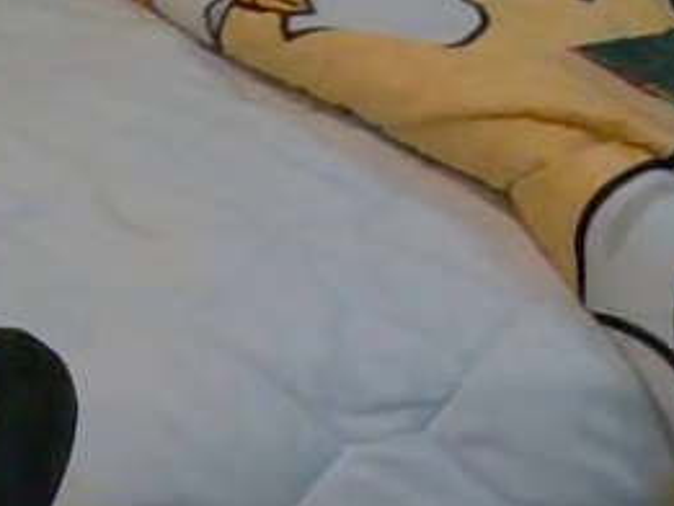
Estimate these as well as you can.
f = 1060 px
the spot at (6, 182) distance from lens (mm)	536
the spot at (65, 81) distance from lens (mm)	631
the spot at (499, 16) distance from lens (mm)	640
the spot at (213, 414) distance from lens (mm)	411
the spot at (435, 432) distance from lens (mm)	419
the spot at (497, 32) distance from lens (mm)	623
